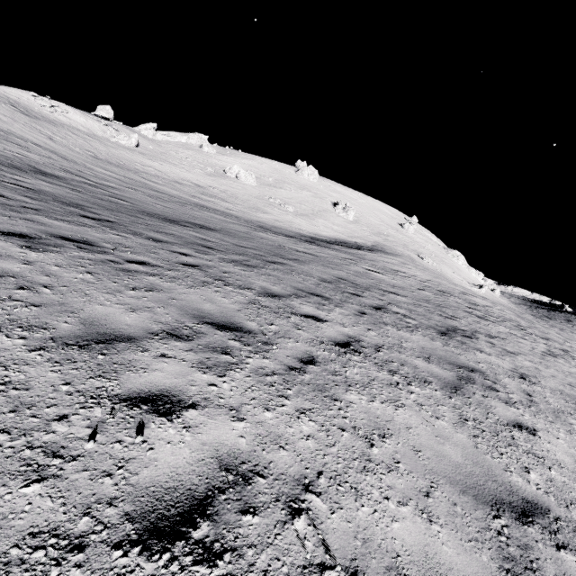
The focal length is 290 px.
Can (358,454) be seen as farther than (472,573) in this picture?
Yes

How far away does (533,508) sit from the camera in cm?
315

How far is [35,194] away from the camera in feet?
30.7

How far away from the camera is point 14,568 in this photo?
1.45 metres

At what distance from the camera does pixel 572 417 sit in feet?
21.0

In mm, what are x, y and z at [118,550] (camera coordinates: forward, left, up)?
(1646, 969, -1499)

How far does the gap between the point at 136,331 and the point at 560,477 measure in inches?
236

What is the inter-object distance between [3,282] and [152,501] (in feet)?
11.8

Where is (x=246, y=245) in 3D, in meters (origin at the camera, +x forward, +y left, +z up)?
(13.06, 1.90, 1.94)

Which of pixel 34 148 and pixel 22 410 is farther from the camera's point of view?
pixel 34 148

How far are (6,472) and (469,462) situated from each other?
4.43 metres

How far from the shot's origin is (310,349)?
485 cm

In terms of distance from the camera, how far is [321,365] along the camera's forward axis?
4.46 m

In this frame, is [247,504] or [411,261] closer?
[247,504]

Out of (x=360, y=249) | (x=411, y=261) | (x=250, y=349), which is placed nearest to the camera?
(x=250, y=349)

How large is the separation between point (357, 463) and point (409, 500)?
0.52 meters

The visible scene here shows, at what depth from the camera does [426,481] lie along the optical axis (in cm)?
296

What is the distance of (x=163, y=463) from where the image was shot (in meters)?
2.19

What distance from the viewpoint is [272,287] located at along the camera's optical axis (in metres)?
7.48

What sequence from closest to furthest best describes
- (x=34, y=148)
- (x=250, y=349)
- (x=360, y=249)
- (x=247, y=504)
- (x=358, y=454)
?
(x=247, y=504) < (x=358, y=454) < (x=250, y=349) < (x=34, y=148) < (x=360, y=249)

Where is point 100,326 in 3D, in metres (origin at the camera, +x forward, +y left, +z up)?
(3.47, 2.26, -0.46)

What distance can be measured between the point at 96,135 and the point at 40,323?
5817 cm

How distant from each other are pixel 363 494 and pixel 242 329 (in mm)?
2789
